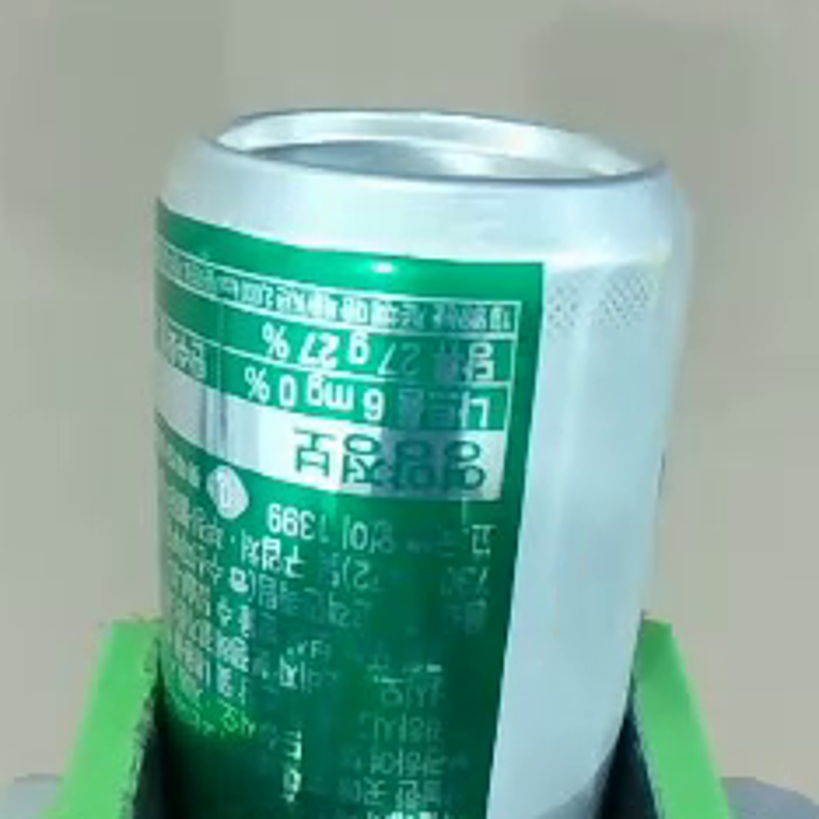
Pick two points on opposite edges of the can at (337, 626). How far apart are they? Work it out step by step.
Real span ≈ 4.4 cm
Opposite edges: (166, 626), (635, 626)
Span in pixels = 635 - 166 = 469 px
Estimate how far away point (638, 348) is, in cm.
10.7
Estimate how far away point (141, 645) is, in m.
0.132
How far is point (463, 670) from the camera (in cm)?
10.8
